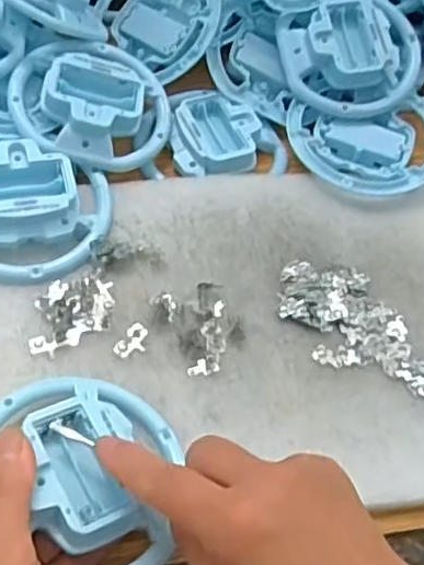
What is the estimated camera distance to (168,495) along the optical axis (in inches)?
10.47

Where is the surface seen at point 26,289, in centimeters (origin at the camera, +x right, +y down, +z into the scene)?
(-10.4, 0.4, 38.1)

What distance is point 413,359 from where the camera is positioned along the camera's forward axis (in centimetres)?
38.7

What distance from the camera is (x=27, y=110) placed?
0.426 m

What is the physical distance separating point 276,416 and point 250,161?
6.82 inches

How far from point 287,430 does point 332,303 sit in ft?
0.266

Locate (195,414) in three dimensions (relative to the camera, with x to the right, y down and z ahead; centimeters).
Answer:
(-0.9, 6.8, 35.8)

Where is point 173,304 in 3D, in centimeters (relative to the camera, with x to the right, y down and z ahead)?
(-2.2, 1.3, 38.9)

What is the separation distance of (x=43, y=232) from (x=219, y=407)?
0.140 metres

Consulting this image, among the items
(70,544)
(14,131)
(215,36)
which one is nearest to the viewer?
(70,544)

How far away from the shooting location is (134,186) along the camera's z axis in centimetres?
43.2

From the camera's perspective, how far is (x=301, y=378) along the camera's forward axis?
37.5 cm

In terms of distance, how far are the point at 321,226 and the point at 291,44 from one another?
0.449 ft

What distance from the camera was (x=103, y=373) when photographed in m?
0.362

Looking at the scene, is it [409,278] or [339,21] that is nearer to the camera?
[409,278]

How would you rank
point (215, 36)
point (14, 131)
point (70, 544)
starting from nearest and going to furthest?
point (70, 544), point (14, 131), point (215, 36)

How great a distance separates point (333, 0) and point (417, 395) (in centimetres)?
28.0

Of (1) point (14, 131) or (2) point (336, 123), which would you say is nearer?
(1) point (14, 131)

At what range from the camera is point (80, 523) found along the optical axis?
0.288 metres

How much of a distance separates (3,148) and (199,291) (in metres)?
0.143

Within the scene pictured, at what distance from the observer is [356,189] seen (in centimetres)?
44.7

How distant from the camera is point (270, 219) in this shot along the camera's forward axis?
429mm
